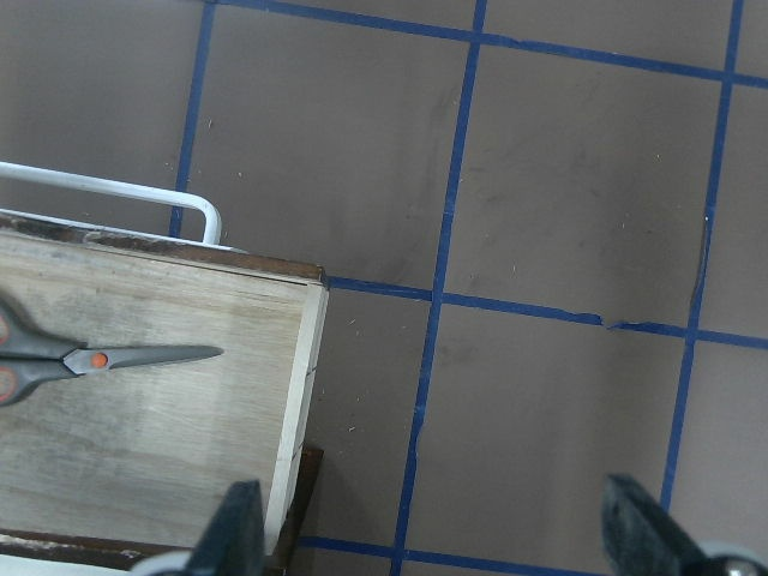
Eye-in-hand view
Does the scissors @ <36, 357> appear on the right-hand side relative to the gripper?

no

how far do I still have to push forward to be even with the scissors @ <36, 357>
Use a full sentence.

The gripper's remaining advance to be level with the scissors @ <36, 357> is 21.1 centimeters.

